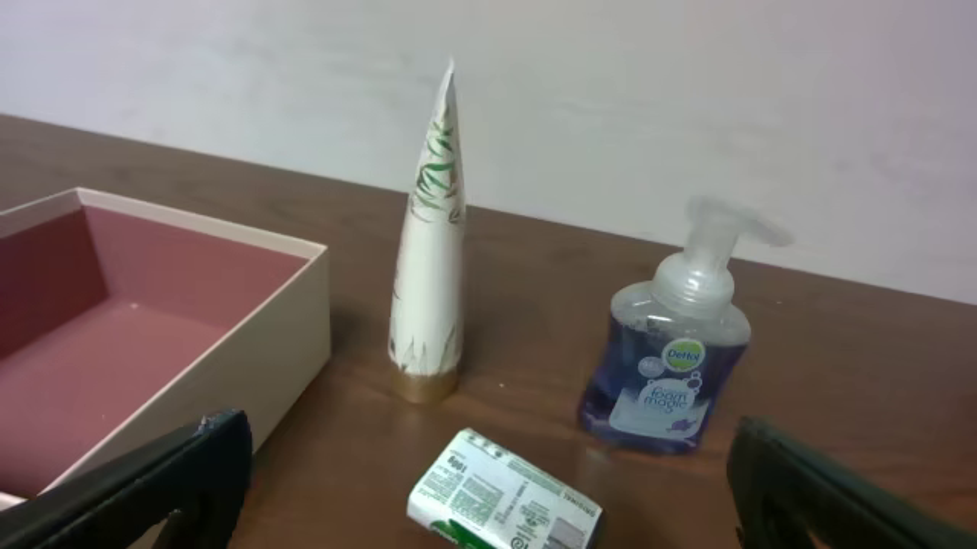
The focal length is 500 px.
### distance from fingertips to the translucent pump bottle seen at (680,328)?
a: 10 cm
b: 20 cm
b: 20 cm

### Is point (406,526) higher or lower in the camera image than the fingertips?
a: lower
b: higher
a: lower

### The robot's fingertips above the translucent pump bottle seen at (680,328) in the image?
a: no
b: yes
a: no

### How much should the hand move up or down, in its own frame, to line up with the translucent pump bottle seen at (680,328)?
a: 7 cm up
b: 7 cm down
b: 7 cm down

